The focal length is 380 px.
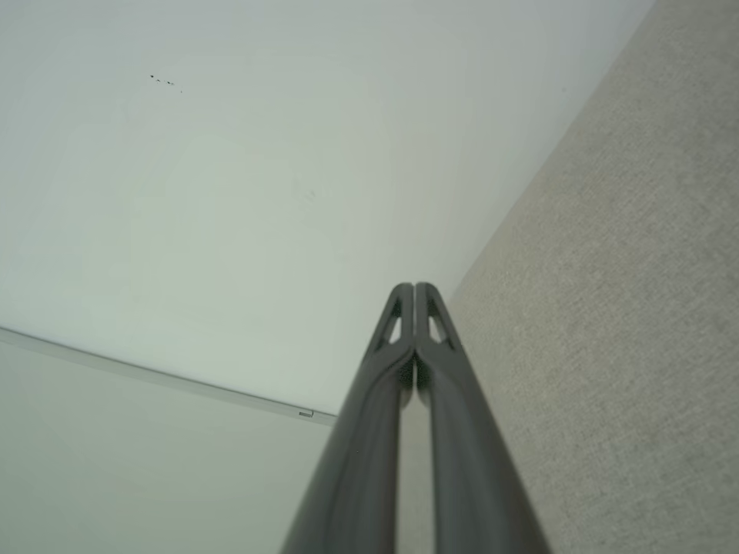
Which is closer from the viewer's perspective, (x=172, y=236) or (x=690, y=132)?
(x=690, y=132)

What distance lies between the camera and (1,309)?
919 mm

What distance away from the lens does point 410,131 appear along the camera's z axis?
1.855 feet

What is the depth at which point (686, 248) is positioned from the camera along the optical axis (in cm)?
17.9

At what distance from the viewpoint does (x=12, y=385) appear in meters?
0.855

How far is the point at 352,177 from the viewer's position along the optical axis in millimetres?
628

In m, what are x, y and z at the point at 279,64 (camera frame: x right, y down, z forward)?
(-0.127, -0.303, 0.545)

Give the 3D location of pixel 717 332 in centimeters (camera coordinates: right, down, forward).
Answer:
(15.7, 2.6, 15.2)

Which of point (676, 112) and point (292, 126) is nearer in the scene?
point (676, 112)

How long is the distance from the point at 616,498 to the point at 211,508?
2.916 ft

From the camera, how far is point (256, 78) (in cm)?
56.2

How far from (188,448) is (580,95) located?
107.0cm

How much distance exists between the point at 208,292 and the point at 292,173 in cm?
35.7

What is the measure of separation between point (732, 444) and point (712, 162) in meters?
0.142

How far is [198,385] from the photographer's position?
1063 millimetres

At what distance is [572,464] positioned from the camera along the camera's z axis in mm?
208

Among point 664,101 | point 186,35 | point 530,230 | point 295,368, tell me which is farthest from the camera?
point 295,368

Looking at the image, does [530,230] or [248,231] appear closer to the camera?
[530,230]

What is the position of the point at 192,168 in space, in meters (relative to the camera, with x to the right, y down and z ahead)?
(-0.298, -0.184, 0.669)

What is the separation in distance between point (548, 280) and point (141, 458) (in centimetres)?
94.7

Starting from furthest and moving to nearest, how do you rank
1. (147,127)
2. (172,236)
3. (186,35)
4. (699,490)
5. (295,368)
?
(295,368) > (172,236) > (147,127) > (186,35) > (699,490)

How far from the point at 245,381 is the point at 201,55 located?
0.753 meters

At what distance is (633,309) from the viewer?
200 mm
